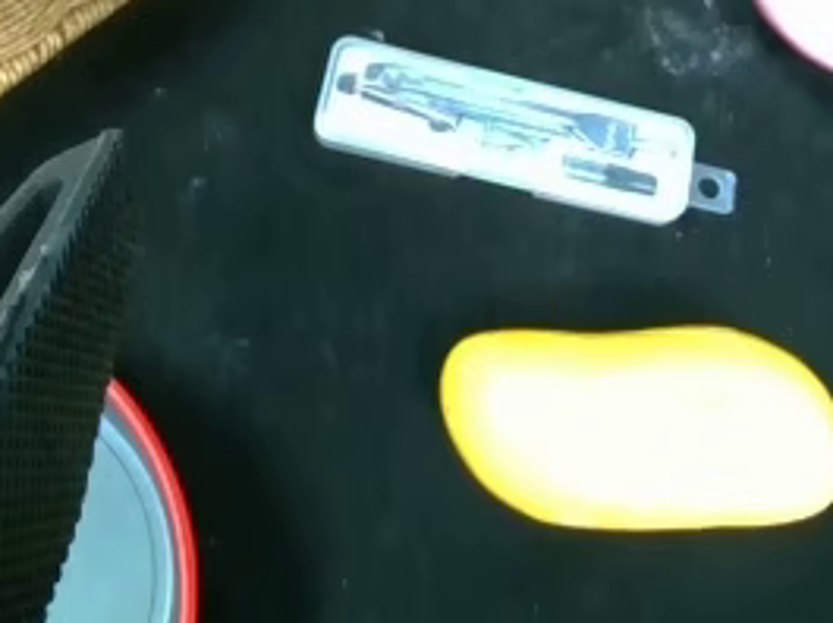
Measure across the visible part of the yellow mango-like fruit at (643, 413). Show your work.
True size ≈ 5.5 cm
Edges: (642, 332), (646, 530)
Size in pixels = √((646 - 642)² + (530 - 332)²) = 198 px
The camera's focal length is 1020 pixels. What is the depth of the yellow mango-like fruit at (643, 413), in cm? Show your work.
Depth = focal length · true size / size in pixels = 1020 · 5.5 / 198 = 28.3 cm
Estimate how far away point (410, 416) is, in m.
0.312
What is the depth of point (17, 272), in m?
0.091
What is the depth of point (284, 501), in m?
0.299
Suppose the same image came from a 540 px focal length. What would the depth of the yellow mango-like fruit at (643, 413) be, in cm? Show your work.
Depth = focal length · true size / size in pixels = 540 · 5.5 / 198 = 15.0 cm
